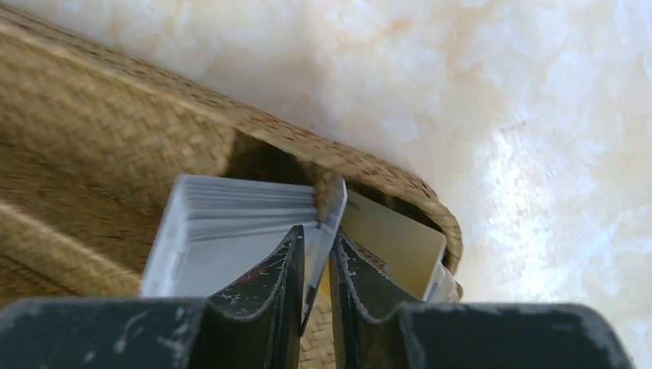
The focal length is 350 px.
How far from the spot at 286,259 is the spot at 493,290 in meters?
Answer: 0.142 metres.
Is it the case that the spot at 493,290 is closer to the camera than the spot at 67,132? Return a boolean.
Answer: True
What is the distance between the camera and the spot at 619,24 in meters?
Answer: 0.161 metres.
Could you work out the distance between the spot at 67,132 and the spot at 10,147 in meters?
Answer: 0.038 metres.
What distance separates the spot at 218,68 from the spot at 366,60 in meters?
Answer: 0.085 metres.
Is it the case that the spot at 286,259 lies farther from the camera than the spot at 218,68? Return a boolean.
Answer: False
Please tell me whether the spot at 10,147 or the spot at 366,60 is farther from the camera.
Answer: The spot at 10,147.
